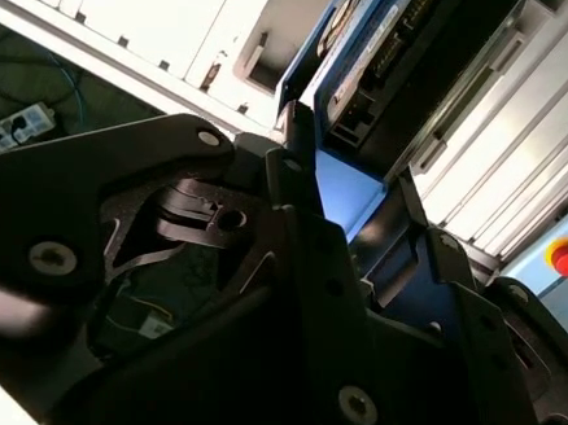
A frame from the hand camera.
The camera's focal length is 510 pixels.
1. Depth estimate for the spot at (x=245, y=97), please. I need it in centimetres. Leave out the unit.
47.1
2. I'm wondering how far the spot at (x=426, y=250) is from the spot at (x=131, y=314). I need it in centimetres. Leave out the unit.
173.2
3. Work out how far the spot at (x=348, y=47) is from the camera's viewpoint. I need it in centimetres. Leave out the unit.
14.8
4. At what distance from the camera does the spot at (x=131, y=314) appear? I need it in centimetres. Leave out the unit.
173.3
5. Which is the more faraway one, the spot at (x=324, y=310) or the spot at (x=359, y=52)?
spot at (x=359, y=52)
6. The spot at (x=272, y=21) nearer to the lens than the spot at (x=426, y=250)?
No.
